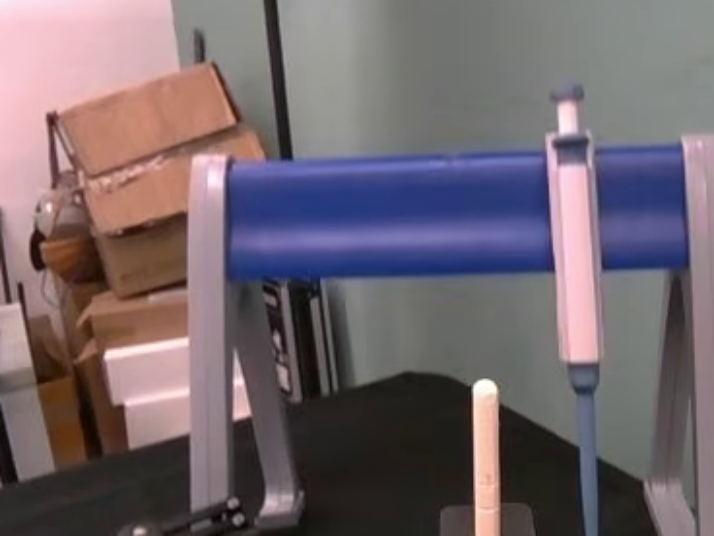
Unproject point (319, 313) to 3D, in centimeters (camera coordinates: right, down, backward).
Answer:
(-8.1, 10.1, -173.2)

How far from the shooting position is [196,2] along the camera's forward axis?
87.79 inches

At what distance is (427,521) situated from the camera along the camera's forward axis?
55.4cm

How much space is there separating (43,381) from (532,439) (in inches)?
68.76

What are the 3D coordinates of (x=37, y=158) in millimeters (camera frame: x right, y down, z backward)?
(-968, -337, -2437)

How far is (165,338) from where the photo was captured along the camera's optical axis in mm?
1715

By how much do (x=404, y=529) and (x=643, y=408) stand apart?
0.508 m

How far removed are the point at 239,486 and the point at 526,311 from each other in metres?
0.603

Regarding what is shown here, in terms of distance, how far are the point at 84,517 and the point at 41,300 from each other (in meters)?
2.047

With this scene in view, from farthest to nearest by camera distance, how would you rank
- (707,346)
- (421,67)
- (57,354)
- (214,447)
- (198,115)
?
(57,354) → (198,115) → (421,67) → (214,447) → (707,346)

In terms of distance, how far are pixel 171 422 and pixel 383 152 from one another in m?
0.746

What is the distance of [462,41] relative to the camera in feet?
3.690

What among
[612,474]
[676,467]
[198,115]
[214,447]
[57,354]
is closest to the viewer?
[214,447]

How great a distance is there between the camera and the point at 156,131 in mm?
1726

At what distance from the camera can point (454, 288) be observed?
50.90 inches

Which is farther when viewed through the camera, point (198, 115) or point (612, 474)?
point (198, 115)

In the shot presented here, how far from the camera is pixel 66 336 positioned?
2.276 meters

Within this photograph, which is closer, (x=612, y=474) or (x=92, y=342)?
(x=612, y=474)

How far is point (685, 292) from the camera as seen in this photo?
407mm

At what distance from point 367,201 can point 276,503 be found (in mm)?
255

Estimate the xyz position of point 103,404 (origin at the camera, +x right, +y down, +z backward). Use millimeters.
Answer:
(-605, 329, -1923)

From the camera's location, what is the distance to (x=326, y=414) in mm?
746

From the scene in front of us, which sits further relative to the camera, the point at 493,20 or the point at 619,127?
the point at 493,20
